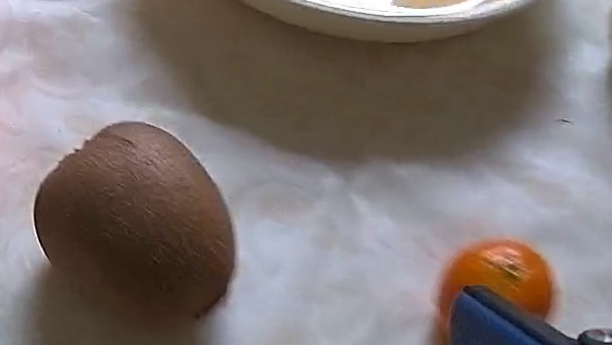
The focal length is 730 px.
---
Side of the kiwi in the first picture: left.
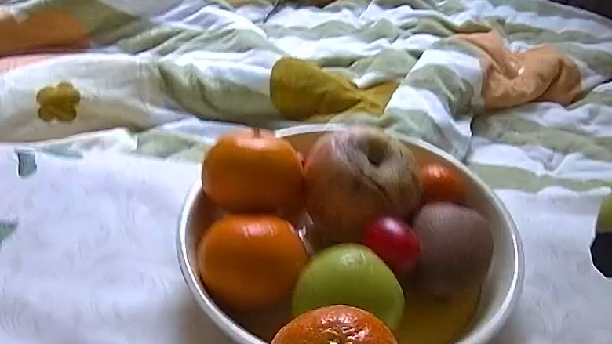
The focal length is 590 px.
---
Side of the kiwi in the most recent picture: right.
